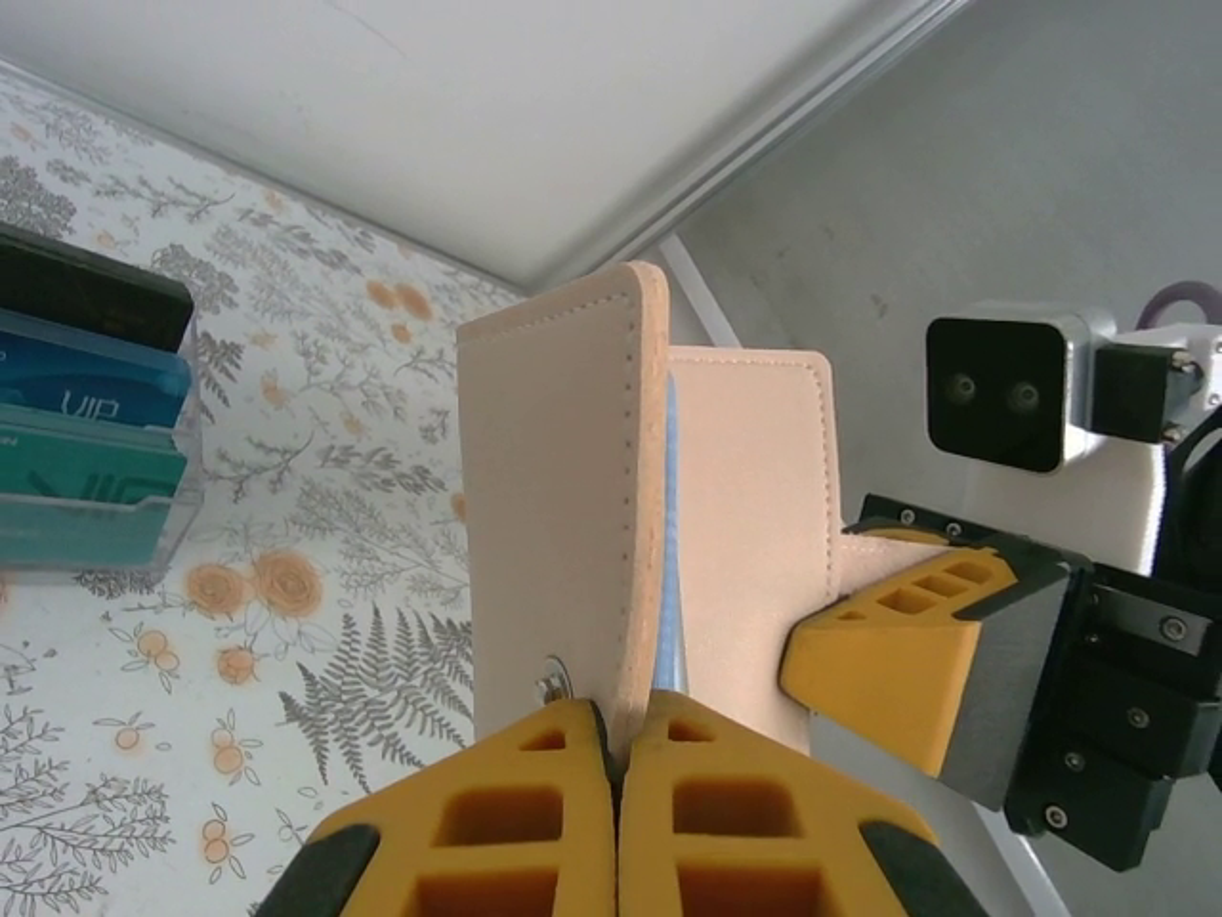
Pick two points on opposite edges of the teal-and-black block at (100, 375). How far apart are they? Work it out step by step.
Physical size ≈ 13.2 cm
Edge pixels: (100, 256), (100, 568)
Size in the image = 568 − 256 = 312 px
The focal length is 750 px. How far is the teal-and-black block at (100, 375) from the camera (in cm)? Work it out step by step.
Distance = focal length × physical size ÷ size in the image = 750 × 13.2 ÷ 312 = 31.7 cm
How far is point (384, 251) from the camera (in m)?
0.67
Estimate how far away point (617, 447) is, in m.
0.09
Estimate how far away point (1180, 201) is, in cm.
67.4
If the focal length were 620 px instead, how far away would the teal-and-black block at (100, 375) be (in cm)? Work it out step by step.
Distance = focal length × physical size ÷ size in the image = 620 × 13.2 ÷ 312 = 26.2 cm
